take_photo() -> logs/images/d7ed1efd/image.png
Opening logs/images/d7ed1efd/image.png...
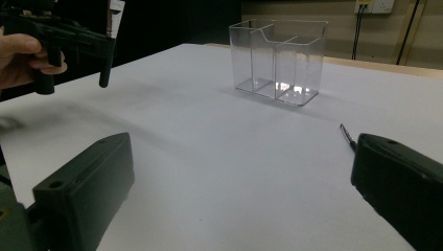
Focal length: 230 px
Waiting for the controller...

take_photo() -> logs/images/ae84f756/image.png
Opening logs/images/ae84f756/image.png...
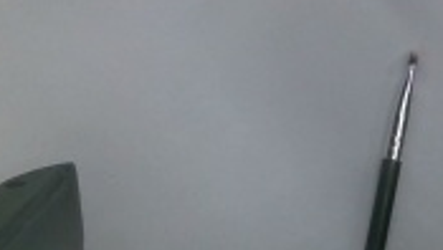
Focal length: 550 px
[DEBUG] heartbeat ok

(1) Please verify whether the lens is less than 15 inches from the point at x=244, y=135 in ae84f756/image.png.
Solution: yep
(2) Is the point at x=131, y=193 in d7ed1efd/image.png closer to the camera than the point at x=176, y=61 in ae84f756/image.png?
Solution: nope
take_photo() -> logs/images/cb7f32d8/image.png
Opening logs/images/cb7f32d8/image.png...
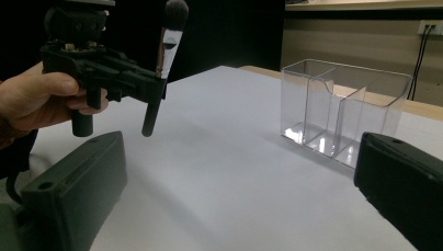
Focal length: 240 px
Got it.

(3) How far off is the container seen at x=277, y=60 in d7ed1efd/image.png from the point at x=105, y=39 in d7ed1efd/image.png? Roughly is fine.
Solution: around 9 inches
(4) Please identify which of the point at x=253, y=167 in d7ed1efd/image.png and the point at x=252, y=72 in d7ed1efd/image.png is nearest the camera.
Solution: the point at x=253, y=167 in d7ed1efd/image.png
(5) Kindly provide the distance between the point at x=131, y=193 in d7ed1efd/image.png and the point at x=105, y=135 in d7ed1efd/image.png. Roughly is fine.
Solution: around 5 inches
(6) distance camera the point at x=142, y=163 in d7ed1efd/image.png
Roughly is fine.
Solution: around 10 inches
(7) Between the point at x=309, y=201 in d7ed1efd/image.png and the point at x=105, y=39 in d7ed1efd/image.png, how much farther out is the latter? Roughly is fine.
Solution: around 4 inches
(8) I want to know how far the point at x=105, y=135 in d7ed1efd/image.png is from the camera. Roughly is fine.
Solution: around 12 inches
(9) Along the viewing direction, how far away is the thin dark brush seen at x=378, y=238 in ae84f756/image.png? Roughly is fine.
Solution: around 6 inches
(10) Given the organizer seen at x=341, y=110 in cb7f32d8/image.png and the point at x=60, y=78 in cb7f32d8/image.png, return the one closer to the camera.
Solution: the point at x=60, y=78 in cb7f32d8/image.png
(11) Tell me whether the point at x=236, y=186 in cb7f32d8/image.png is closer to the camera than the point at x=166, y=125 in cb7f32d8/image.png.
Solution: yep
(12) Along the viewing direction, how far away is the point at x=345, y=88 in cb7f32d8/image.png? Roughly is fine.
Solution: around 12 inches
